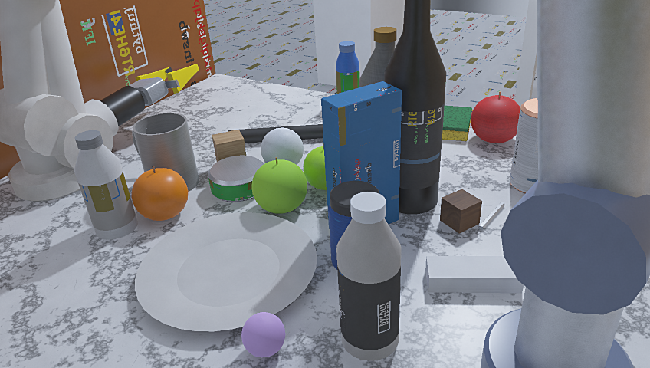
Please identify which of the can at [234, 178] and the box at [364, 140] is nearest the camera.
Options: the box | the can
the box
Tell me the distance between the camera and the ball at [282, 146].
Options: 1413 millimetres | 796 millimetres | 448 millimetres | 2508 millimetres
796 millimetres
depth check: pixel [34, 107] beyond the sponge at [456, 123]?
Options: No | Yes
No
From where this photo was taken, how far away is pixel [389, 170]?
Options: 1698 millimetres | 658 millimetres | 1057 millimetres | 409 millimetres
658 millimetres
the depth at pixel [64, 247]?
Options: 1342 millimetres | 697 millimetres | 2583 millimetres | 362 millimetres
697 millimetres
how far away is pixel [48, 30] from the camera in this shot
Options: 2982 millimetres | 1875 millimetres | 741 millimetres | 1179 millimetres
741 millimetres
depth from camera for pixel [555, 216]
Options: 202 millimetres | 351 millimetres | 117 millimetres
351 millimetres
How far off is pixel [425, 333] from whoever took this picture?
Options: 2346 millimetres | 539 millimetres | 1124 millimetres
539 millimetres
